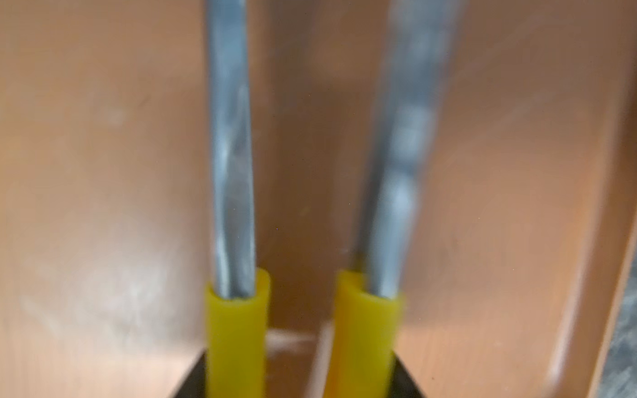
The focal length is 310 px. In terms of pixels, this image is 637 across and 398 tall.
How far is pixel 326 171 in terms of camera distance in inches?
4.16

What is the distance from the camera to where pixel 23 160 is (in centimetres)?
8.4

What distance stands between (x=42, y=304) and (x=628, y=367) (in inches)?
9.90

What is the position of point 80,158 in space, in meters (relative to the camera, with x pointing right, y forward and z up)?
(-0.073, 0.088, 0.012)

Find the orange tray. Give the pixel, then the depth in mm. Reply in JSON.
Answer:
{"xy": [50, 139], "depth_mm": 85}

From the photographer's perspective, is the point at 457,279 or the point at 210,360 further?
the point at 457,279

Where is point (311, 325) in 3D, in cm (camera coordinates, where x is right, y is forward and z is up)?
(-0.3, 11.7, -4.4)

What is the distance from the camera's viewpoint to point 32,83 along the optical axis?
8.1 centimetres

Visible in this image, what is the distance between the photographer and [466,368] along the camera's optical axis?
137 millimetres

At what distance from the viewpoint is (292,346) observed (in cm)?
11.7

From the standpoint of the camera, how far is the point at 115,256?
3.78 inches

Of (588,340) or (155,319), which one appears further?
(588,340)

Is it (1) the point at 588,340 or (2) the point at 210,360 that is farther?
(1) the point at 588,340

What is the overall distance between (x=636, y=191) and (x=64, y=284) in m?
0.219

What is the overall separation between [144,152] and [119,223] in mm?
23

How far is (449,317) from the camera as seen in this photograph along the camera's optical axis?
0.426 feet

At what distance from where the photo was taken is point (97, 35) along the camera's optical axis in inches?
3.22
